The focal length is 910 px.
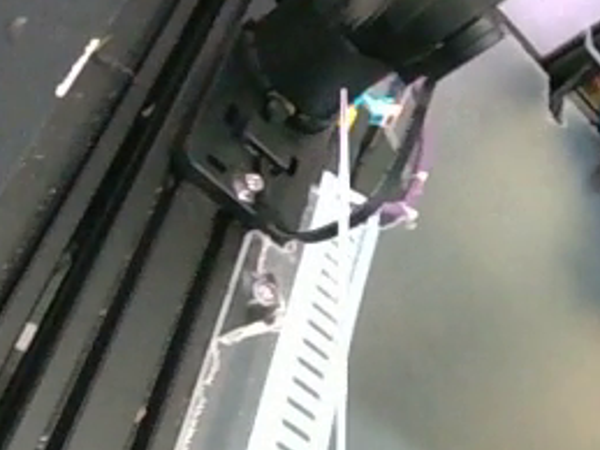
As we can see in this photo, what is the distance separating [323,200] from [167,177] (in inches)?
3.50

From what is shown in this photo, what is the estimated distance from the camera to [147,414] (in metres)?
0.339

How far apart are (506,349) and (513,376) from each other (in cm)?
1.7

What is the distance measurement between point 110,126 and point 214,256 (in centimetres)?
7.1

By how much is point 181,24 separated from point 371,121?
126 millimetres

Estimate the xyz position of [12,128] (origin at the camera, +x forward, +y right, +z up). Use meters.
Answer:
(0.351, -0.110, 0.037)

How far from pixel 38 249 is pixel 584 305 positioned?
424 millimetres

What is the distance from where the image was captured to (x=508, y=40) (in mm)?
751

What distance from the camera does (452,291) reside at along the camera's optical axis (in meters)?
0.522

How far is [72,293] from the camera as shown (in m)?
0.340

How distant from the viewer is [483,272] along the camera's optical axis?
55.6 cm

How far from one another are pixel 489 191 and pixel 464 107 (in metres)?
0.068

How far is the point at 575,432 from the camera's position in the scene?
0.550m

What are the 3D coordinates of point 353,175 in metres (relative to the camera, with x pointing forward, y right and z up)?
(0.496, 0.029, 0.027)

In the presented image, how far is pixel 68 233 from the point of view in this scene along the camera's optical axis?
1.153 feet

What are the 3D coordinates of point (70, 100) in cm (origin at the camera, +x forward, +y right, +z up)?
(38.1, -9.5, 5.2)

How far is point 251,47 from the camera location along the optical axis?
1.490 feet

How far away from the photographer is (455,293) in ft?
1.708
